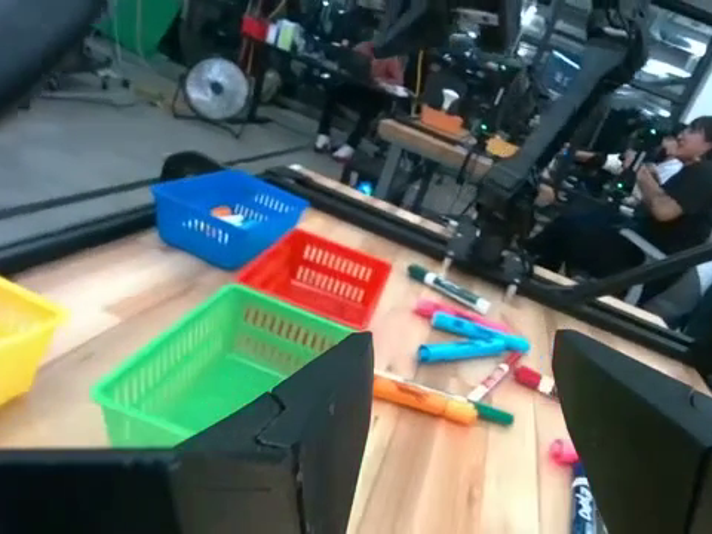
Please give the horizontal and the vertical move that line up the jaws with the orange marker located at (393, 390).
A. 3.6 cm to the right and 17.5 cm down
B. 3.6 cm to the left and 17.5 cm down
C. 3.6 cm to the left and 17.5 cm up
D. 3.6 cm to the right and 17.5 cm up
B. 3.6 cm to the left and 17.5 cm down
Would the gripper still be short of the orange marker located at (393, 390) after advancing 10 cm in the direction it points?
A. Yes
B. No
A. Yes
